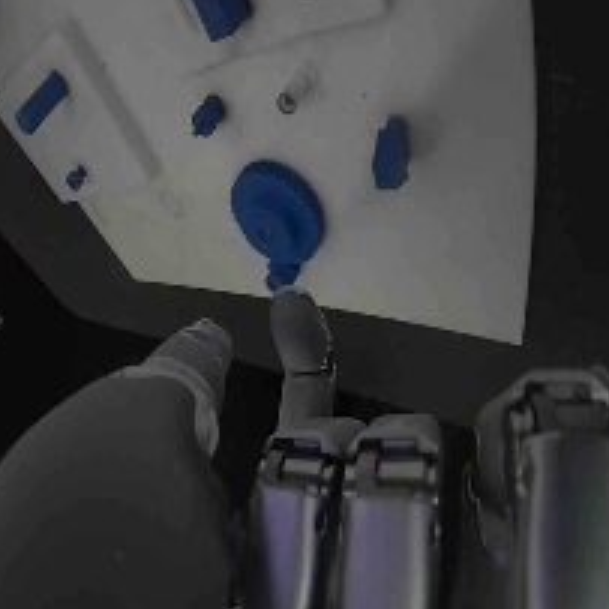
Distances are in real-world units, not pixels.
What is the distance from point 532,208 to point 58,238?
54.0cm

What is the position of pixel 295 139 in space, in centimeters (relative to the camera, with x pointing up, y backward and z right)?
(7.2, -21.9, -0.3)

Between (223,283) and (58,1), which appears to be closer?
(58,1)

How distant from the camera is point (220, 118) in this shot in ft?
0.736

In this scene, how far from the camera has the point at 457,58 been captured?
15.1cm

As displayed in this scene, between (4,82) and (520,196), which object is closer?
(520,196)

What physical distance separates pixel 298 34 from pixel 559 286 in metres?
0.163

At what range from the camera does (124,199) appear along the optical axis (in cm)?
33.7

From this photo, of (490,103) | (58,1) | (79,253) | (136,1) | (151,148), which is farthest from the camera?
(79,253)

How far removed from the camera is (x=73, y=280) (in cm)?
58.5

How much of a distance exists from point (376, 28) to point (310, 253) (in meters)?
0.122

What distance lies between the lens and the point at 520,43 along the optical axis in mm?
134

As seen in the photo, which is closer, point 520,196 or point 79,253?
point 520,196

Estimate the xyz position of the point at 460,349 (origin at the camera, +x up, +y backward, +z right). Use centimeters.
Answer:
(-2.3, -28.0, 11.0)

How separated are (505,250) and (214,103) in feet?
0.541

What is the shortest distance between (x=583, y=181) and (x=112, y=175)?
0.302m

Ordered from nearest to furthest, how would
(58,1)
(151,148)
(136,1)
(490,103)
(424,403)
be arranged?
(490,103) → (136,1) → (58,1) → (151,148) → (424,403)

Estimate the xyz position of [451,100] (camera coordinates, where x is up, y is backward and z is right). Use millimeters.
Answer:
(69, -164, 63)

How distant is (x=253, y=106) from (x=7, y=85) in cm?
21.7

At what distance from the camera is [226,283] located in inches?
14.30

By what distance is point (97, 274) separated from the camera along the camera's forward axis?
51.6cm

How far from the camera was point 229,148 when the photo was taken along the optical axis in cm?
24.5

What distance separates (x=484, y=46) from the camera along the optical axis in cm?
14.2
